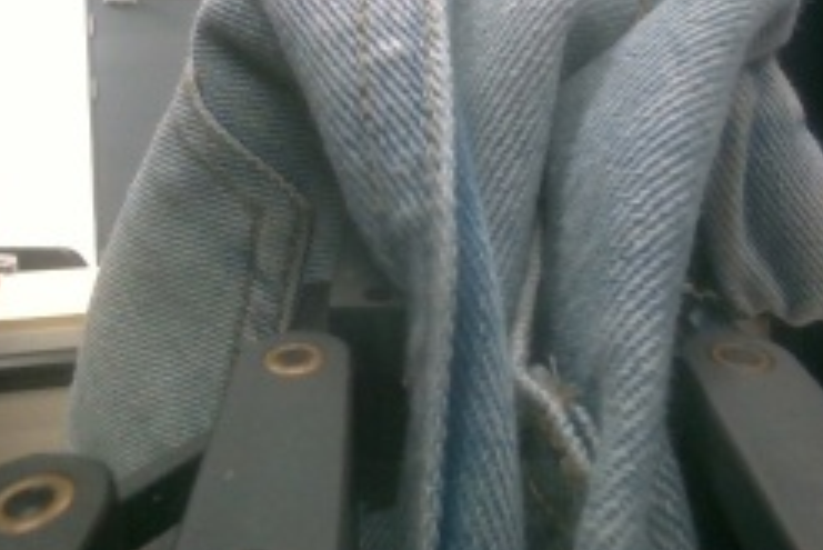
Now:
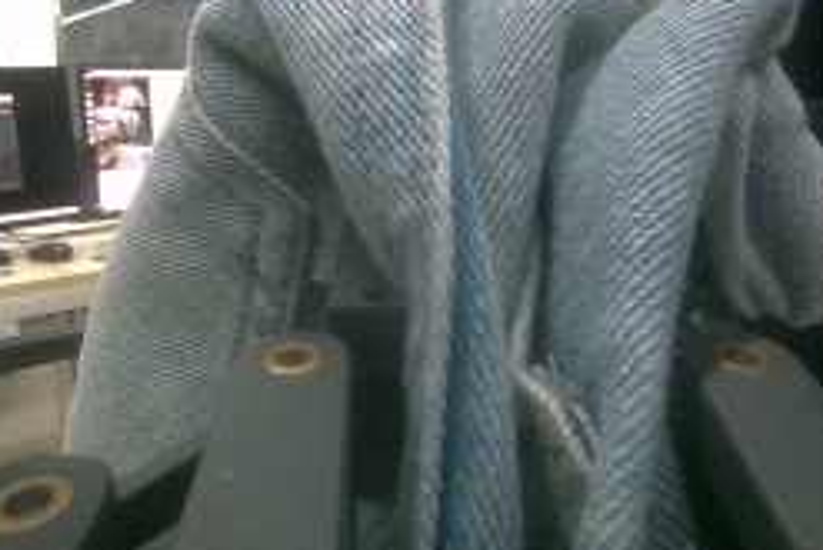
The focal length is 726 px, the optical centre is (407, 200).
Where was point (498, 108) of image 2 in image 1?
moved
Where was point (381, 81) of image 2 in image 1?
moved
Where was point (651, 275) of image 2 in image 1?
moved
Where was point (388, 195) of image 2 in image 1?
moved
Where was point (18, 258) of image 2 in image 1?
hidden
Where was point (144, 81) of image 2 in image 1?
hidden
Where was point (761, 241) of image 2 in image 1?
on the gripper
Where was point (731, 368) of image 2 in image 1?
on the gripper
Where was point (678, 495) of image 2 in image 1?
on the gripper
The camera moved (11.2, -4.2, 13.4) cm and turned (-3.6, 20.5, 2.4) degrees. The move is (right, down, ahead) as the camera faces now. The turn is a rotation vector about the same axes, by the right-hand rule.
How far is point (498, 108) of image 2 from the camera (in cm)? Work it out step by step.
Same point in image 1: it moved, so can't triangulate
Depth by eye ≈ 8.2 cm
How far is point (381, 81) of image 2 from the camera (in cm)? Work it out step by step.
Same point in image 1: it moved, so can't triangulate
Depth by eye ≈ 7.9 cm
